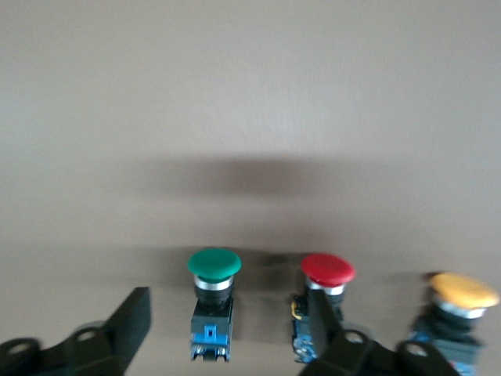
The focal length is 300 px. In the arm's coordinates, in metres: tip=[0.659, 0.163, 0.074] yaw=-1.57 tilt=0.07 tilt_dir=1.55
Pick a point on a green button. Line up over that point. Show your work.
Green button: pixel (214, 301)
Where the gripper would land: (242, 258)
Gap right in the picture ≈ -0.020 m
Gap up in the picture ≈ -0.029 m
Picture right, in the arm's axes = (cos(yaw), sin(yaw)) = (cos(-1.57), sin(-1.57)) = (0.001, -1.000)
Picture up, in the arm's axes = (-sin(yaw), cos(yaw)) = (1.000, 0.001)
Move = gap right · picture right + gap up · picture up = -0.020 · (0.001, -1.000) + (-0.029) · (1.000, 0.001) = (-0.029, 0.020) m
Target = tip + move = (0.659, 0.163) + (-0.029, 0.020) = (0.630, 0.183) m
Distance to move = √((-0.029)² + 0.020²) = 0.035 m
Already lined up (within 0.02 m)? 0.035 ≥ 0.02, so no
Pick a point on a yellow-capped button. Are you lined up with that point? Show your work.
Yellow-capped button: pixel (463, 301)
Where the gripper would land: (242, 258)
Gap right in the picture ≈ 0.160 m
Gap up in the picture ≈ -0.029 m
Picture right, in the arm's axes = (cos(yaw), sin(yaw)) = (cos(-1.57), sin(-1.57)) = (0.001, -1.000)
Picture up, in the arm's axes = (-sin(yaw), cos(yaw)) = (1.000, 0.001)
Move = gap right · picture right + gap up · picture up = 0.160 · (0.001, -1.000) + (-0.029) · (1.000, 0.001) = (-0.029, -0.160) m
Target = tip + move = (0.659, 0.163) + (-0.029, -0.160) = (0.630, 0.003) m
Distance to move = √((-0.029)² + (-0.160)²) = 0.163 m
Lined up (within 0.02 m)? 0.163 ≥ 0.02, so no
